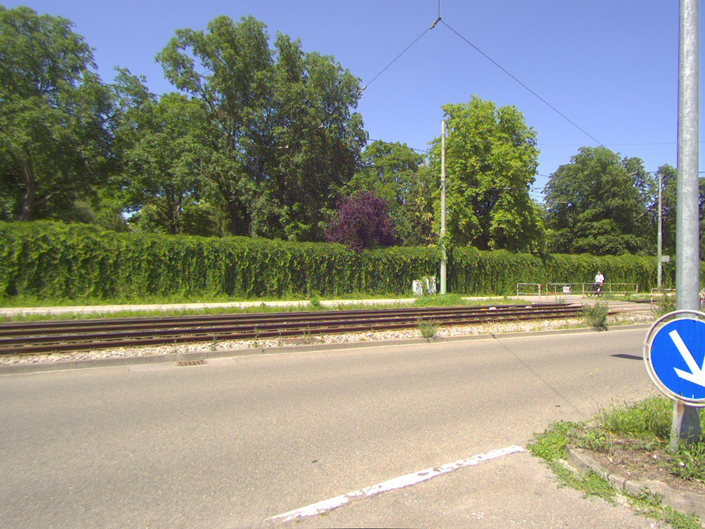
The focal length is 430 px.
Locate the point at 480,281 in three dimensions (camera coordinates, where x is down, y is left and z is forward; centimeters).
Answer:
(113, -857, 2865)

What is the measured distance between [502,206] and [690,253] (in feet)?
110

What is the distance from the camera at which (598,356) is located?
25.8ft

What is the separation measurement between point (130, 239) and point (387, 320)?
1180 centimetres

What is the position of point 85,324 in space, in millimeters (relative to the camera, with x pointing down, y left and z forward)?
(1480, 6853, 11432)

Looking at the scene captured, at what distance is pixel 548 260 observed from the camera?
31854 millimetres

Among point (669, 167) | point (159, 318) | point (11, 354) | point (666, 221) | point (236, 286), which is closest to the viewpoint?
point (11, 354)

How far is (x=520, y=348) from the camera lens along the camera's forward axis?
855 centimetres

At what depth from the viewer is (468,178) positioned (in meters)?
34.5

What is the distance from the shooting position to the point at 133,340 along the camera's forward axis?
924cm

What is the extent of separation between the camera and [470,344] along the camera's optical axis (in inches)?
365

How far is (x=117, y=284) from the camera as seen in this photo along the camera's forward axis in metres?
18.4

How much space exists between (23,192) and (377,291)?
20.4 meters

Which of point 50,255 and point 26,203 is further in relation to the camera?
point 26,203

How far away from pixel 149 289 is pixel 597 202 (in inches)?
1643

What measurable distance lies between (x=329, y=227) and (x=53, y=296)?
1284cm

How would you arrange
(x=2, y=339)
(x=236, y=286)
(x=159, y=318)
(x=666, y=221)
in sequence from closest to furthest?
(x=2, y=339) < (x=159, y=318) < (x=236, y=286) < (x=666, y=221)

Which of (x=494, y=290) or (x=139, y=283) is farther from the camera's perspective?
(x=494, y=290)

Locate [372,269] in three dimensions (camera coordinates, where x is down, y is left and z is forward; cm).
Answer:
(24, -118, 2454)

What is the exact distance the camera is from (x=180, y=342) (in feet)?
30.0

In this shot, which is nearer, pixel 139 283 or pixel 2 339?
pixel 2 339

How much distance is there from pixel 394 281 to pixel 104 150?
58.6 ft

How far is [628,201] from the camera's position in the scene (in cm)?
4039
